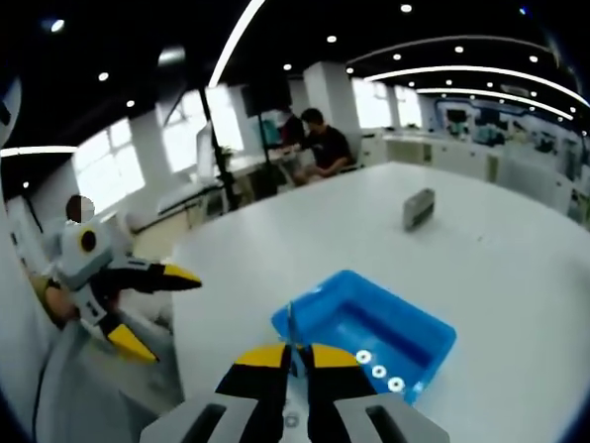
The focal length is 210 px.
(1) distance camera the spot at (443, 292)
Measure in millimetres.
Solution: Around 245 millimetres.
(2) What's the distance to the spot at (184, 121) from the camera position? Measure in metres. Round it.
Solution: Around 3.27 metres.
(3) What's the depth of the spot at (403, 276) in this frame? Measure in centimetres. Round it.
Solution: Around 30 centimetres.
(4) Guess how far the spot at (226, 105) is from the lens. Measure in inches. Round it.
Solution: Around 139 inches.
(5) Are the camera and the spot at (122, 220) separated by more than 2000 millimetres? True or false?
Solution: True.
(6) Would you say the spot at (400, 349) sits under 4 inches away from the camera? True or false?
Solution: False.
